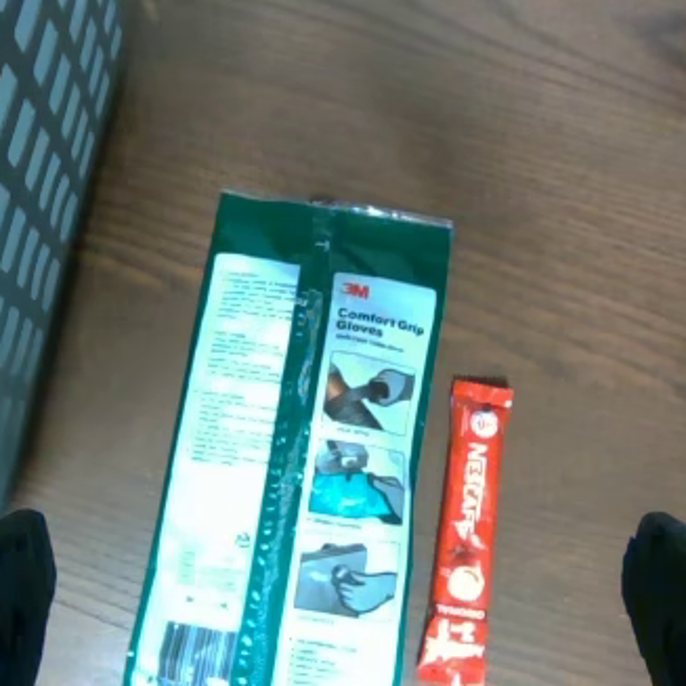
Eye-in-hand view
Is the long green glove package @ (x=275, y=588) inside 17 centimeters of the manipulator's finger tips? no
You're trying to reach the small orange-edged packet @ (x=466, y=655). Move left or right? right
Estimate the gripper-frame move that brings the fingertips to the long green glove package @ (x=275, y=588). 2.9 centimeters to the left, 20.4 centimeters down, 17.4 centimeters forward
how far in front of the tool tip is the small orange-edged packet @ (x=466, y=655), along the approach 16.1 centimeters
